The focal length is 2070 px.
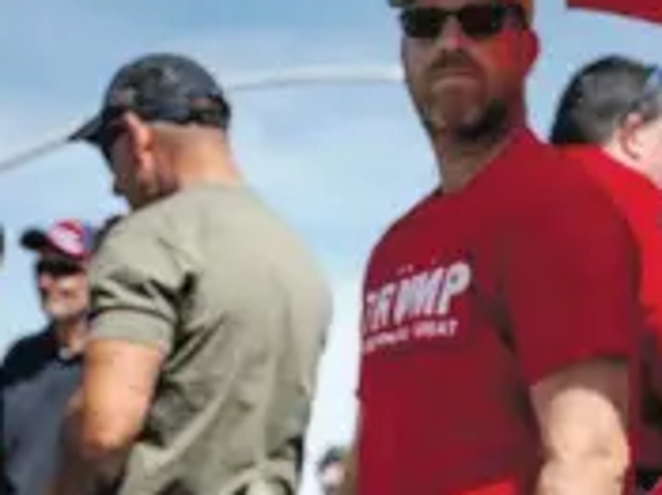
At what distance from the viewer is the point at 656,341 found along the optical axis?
3.15 metres

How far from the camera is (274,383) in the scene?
4105 mm

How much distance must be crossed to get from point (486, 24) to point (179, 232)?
0.93 metres

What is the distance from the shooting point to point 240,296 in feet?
13.3

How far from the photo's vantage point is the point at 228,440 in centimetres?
406

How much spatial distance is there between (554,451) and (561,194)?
16.1 inches

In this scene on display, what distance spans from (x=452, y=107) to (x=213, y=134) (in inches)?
44.0

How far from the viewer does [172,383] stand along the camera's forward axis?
13.3 feet

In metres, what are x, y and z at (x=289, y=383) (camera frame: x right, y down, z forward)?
(-0.08, 0.27, 4.15)

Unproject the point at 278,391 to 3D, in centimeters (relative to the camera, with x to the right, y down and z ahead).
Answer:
(-10, 29, 412)

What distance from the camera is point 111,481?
4.09m

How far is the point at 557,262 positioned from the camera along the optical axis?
300cm

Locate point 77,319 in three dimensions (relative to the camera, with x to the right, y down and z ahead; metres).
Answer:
(-0.76, 0.22, 6.27)

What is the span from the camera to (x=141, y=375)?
3963mm

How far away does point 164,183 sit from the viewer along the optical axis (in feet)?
14.5
